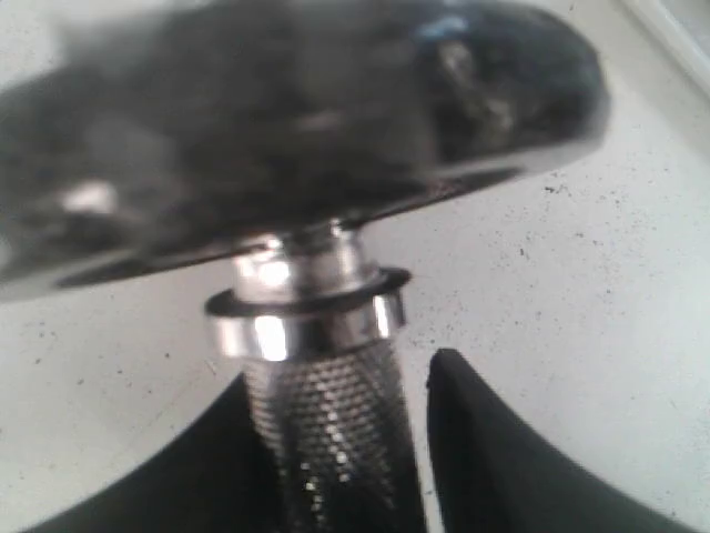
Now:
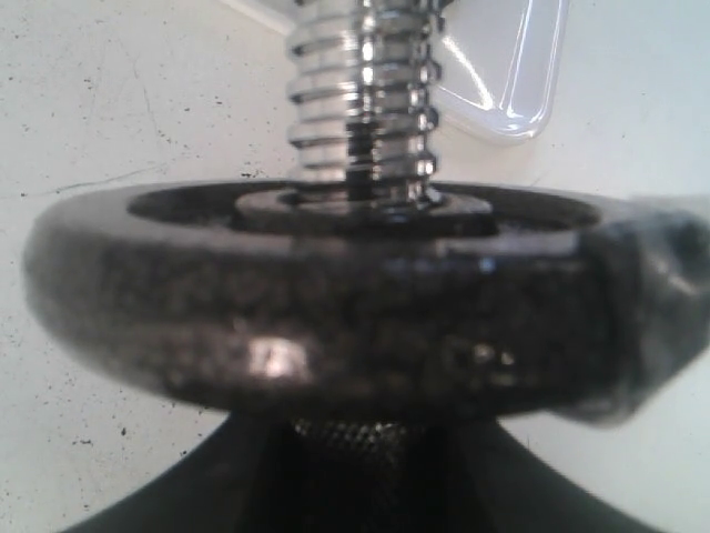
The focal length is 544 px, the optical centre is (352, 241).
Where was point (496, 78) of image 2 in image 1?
out of view
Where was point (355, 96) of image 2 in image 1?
out of view
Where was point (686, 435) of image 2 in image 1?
out of view
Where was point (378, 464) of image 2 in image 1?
moved
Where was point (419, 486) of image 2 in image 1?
moved
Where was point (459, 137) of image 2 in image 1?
out of view
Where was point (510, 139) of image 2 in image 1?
out of view
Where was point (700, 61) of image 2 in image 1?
out of view
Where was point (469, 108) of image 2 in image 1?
out of view
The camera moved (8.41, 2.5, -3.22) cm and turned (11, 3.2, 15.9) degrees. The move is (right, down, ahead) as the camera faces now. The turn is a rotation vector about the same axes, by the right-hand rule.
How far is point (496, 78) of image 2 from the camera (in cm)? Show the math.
Same point in image 1: out of view, so can't triangulate
Estimated depth: about 25.9 cm
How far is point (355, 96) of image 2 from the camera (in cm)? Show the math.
Same point in image 1: out of view, so can't triangulate
Estimated depth: about 8.4 cm
